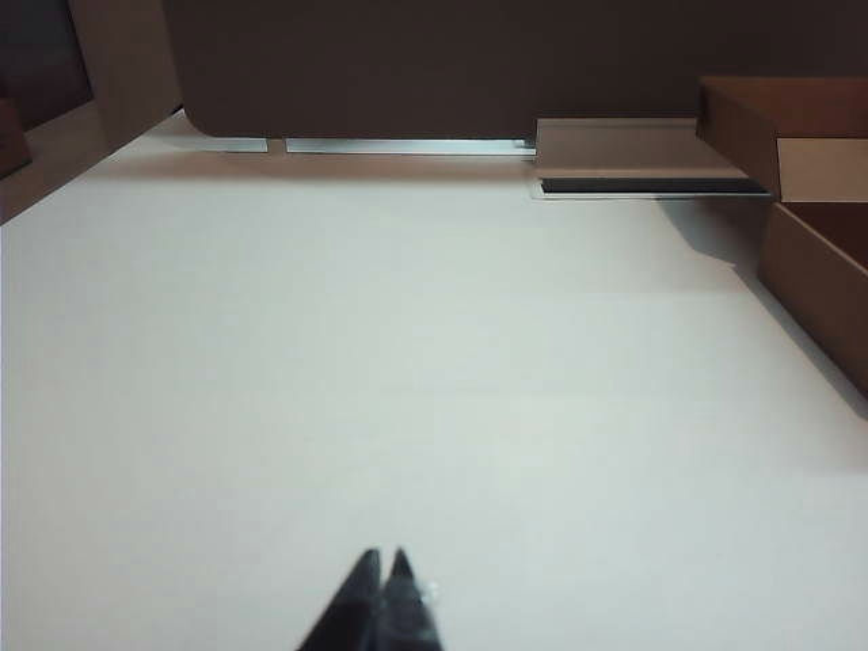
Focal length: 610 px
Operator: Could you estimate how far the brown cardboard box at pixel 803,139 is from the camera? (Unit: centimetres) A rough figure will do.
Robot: About 61 cm.
